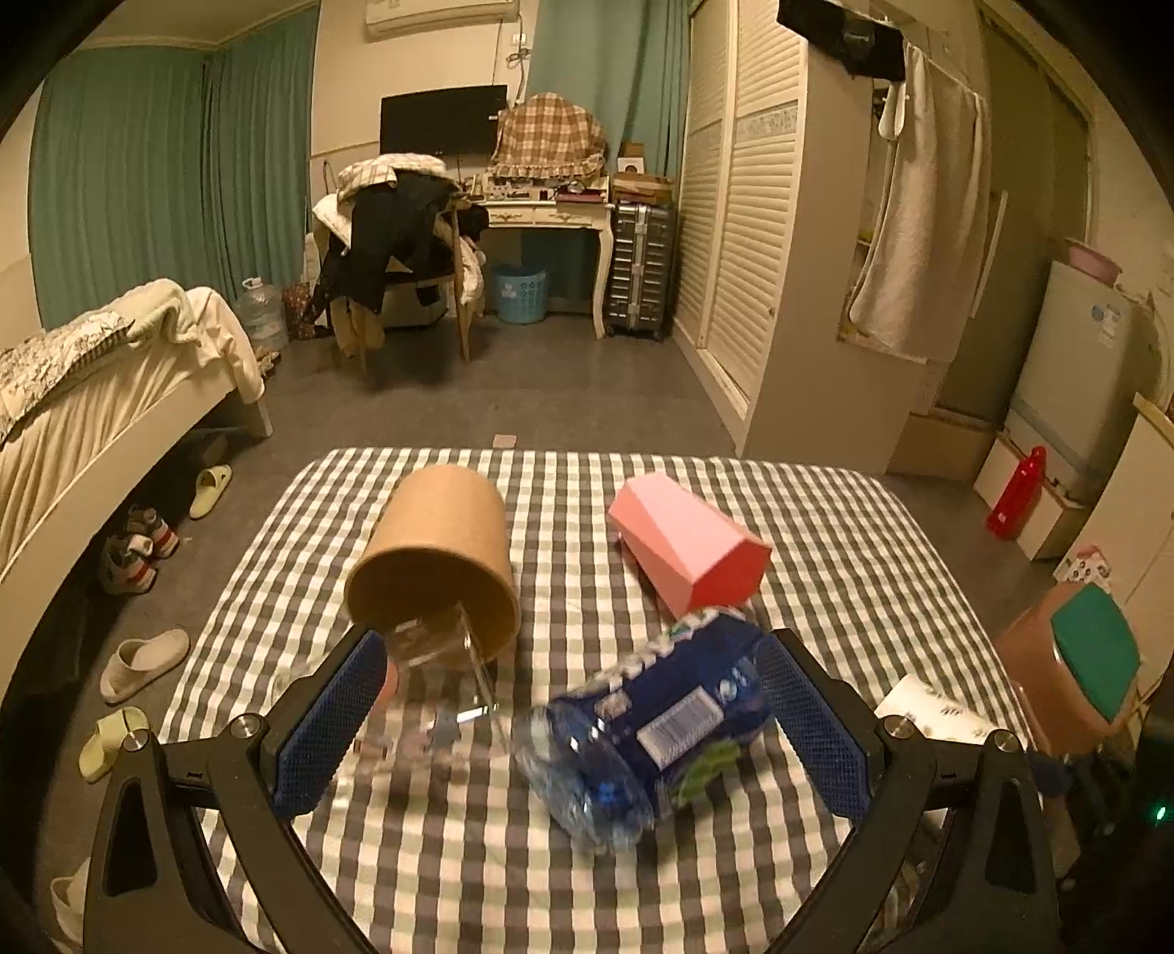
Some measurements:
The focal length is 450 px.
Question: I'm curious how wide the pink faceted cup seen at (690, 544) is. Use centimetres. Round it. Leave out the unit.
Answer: 6

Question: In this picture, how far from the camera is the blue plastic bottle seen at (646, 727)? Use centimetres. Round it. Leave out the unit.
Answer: 15

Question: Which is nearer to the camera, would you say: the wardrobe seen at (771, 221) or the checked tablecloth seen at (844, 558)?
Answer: checked tablecloth

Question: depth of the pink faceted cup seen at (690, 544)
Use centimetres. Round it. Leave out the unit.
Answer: 24

